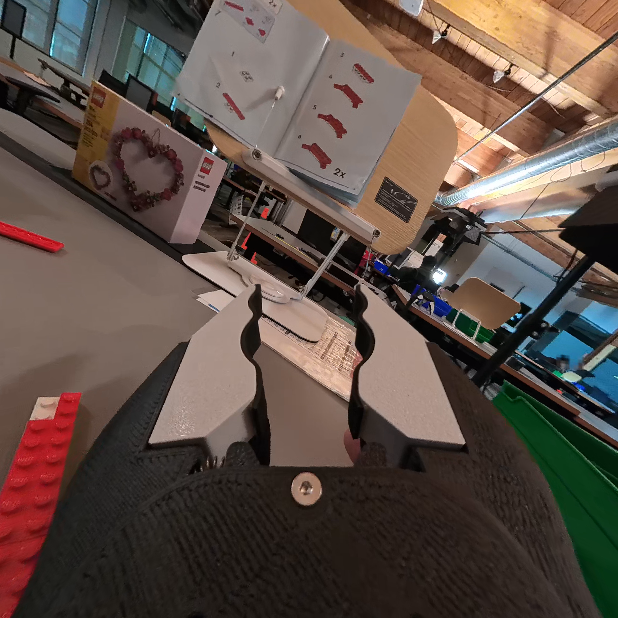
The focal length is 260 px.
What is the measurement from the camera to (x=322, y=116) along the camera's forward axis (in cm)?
32.1

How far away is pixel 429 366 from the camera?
0.082m

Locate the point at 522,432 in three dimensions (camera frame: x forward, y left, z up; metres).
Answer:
(0.239, -0.197, -0.113)

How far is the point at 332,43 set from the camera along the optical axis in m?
0.324

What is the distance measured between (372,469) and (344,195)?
1.060ft

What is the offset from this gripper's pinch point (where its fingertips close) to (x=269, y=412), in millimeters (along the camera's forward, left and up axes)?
(54, 31, -96)

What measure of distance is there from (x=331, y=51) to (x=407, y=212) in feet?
0.746

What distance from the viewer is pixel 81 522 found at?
49 mm

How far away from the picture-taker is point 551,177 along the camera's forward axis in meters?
3.303

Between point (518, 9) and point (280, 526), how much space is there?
13.077 feet

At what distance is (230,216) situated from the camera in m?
1.620

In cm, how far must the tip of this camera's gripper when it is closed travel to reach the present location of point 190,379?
9.0

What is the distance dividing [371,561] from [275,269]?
11.326 feet

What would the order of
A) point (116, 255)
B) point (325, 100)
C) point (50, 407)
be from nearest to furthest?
point (50, 407)
point (116, 255)
point (325, 100)

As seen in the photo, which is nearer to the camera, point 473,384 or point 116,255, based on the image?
point 473,384

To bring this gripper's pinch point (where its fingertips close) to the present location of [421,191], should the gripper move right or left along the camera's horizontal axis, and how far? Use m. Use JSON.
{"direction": "right", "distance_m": 0.179}

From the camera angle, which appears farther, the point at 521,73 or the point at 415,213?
the point at 521,73

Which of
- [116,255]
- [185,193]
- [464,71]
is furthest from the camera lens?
[464,71]

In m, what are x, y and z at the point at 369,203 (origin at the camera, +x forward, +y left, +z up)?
(0.387, -0.090, 0.158)

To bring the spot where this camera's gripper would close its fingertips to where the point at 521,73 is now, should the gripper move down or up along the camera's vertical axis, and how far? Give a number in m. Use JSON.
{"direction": "up", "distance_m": 2.683}

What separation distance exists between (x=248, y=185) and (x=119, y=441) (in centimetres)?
476.6

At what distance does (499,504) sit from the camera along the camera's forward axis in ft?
0.168

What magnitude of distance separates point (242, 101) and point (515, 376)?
1876mm

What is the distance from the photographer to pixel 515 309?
1.521m

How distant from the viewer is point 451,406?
70 millimetres

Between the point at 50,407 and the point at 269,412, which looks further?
the point at 269,412

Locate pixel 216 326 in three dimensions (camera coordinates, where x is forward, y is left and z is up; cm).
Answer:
(10.0, 3.6, -0.7)
